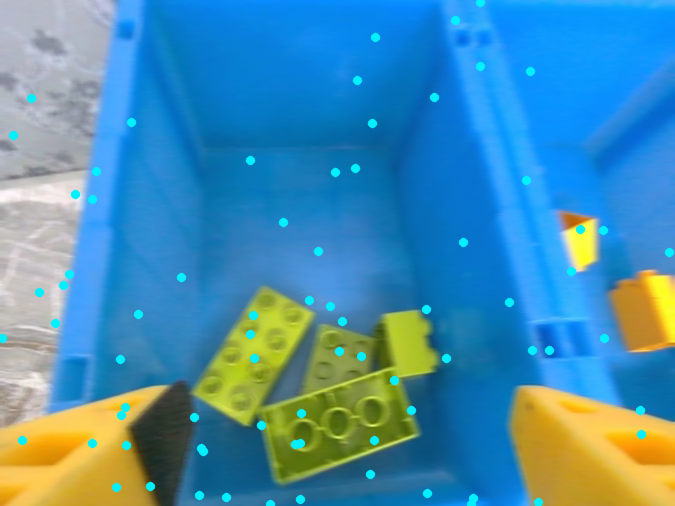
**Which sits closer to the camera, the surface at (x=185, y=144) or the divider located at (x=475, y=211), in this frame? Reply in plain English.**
The nearer one is the divider located at (x=475, y=211).

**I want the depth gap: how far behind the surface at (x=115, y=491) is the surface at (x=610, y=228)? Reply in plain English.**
Estimated 21.5 cm.

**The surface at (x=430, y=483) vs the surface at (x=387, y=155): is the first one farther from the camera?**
No

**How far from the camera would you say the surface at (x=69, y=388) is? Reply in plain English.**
Roughly 11.1 cm from the viewpoint.

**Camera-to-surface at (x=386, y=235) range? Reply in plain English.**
Looks like 26.1 cm.

